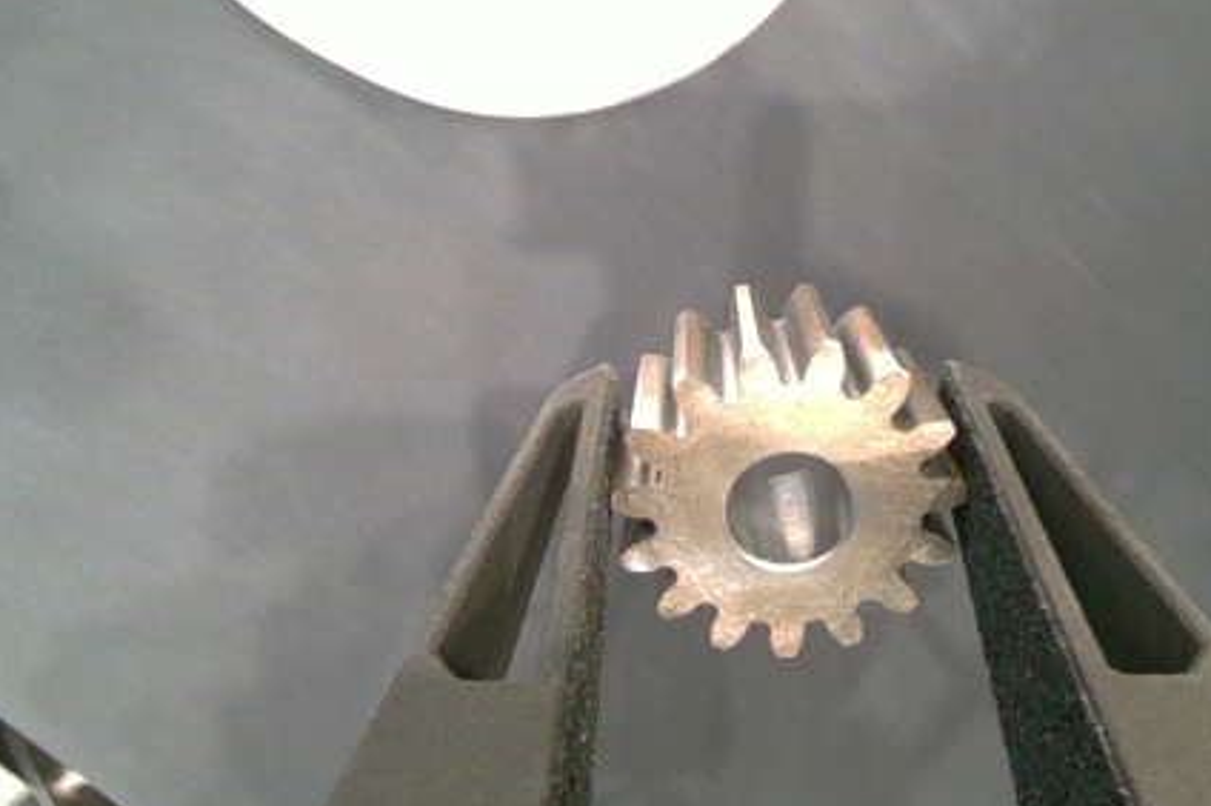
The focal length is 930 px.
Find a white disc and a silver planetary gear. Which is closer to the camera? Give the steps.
White disc: at (495, 18), depth ≈ 17.8 cm
Silver planetary gear: at (786, 484), depth ≈ 11.6 cm
Compare the depths: 11.6 < 17.8
Answer: silver planetary gear
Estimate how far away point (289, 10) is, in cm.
17.9
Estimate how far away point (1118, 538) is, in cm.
8.9
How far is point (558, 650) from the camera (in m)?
0.078
